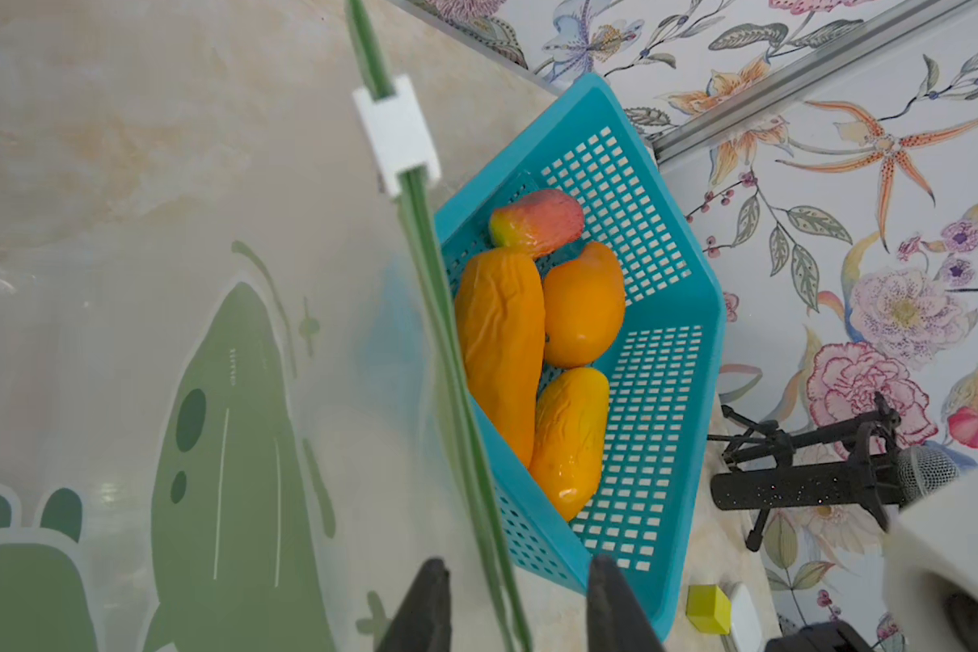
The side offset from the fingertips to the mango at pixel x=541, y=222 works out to 0.017 metres right.
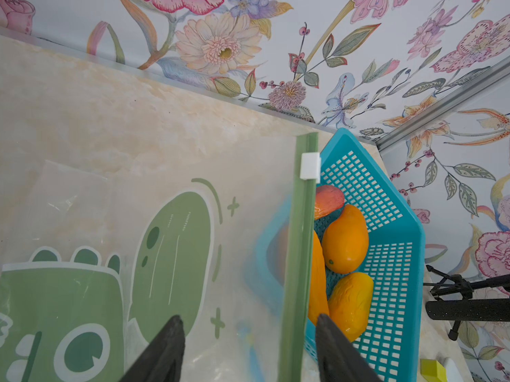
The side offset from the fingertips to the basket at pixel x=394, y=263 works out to 0.270 metres right.
